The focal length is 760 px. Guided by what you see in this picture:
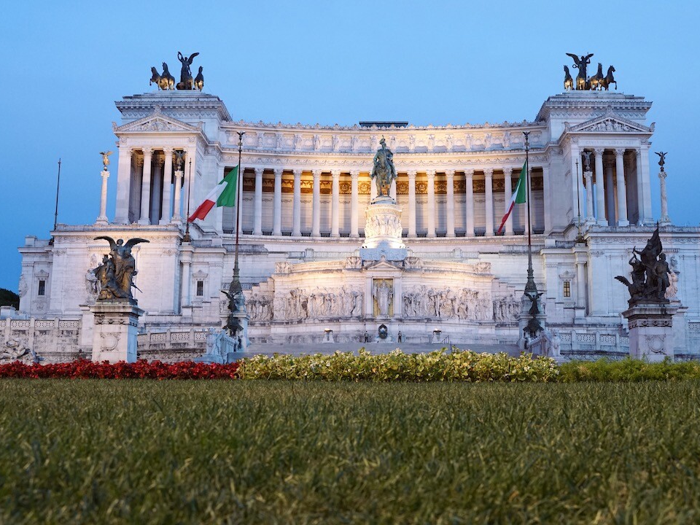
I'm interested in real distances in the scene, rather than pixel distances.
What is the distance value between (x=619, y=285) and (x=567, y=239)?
429 inches

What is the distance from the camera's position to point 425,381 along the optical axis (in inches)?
778

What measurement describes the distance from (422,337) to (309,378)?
30.2 metres

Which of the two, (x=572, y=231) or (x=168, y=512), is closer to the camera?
(x=168, y=512)

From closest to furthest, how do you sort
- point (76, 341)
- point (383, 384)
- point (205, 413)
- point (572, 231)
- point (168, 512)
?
point (168, 512) < point (205, 413) < point (383, 384) < point (76, 341) < point (572, 231)

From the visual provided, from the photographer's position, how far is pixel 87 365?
2435 centimetres

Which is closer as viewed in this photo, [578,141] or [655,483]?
[655,483]

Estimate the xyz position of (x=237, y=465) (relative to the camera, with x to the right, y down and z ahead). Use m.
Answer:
(-0.77, 1.38, 5.19)

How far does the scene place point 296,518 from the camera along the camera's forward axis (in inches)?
161

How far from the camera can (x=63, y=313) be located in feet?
212

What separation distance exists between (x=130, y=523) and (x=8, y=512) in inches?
25.2

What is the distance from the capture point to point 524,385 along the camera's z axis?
15.9 meters

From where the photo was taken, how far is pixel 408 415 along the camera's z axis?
320 inches

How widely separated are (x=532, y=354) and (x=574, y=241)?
103ft

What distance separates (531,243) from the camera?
74.4m

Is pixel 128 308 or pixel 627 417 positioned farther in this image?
pixel 128 308

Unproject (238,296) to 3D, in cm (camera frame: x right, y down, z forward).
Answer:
(-607, 186, 4170)

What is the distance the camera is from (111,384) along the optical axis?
16819 millimetres

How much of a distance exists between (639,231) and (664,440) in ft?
202

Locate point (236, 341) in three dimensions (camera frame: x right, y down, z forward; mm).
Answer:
(-6003, 4200, 40412)

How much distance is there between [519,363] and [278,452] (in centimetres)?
1683

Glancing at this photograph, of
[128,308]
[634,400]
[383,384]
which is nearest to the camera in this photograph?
[634,400]

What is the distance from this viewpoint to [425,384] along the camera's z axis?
56.7ft
